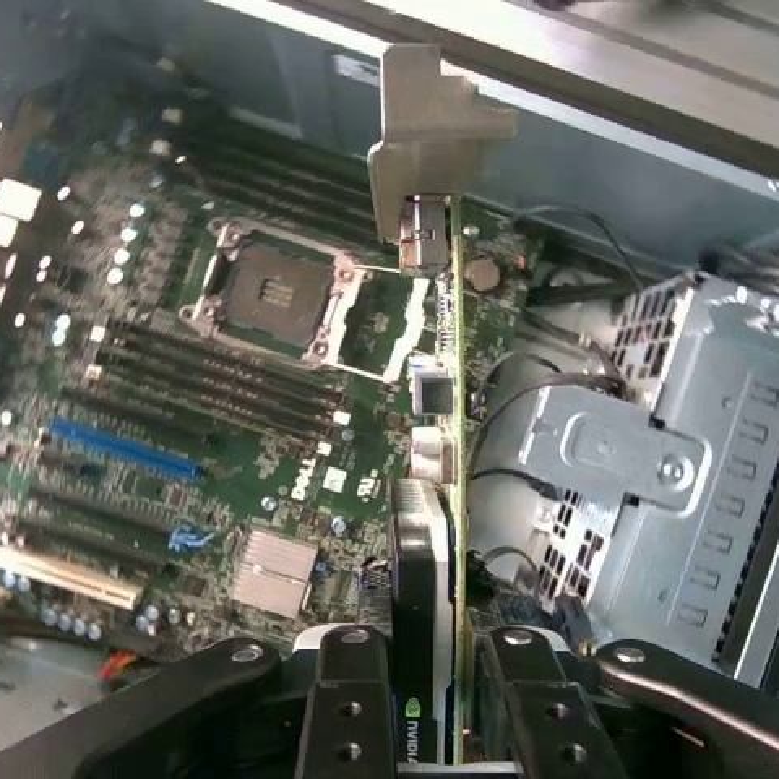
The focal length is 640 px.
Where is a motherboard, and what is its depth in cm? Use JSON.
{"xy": [213, 336], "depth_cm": 38.2}
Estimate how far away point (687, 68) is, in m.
0.42
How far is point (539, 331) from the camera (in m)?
0.40
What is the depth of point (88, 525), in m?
0.38
